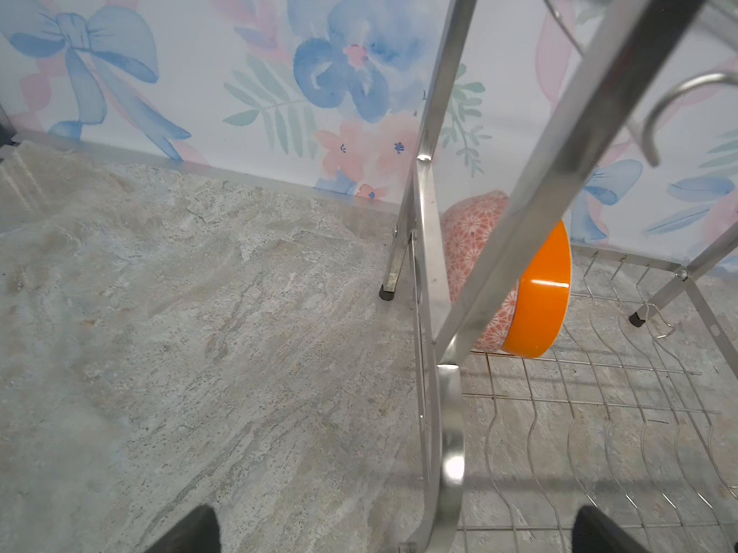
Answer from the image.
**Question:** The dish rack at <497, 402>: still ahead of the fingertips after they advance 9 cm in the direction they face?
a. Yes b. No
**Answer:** a. Yes

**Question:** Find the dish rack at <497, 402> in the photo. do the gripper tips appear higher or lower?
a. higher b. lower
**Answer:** b. lower

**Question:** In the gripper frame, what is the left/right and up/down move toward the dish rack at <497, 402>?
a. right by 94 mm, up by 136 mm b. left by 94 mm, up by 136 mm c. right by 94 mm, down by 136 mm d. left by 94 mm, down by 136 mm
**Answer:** c. right by 94 mm, down by 136 mm

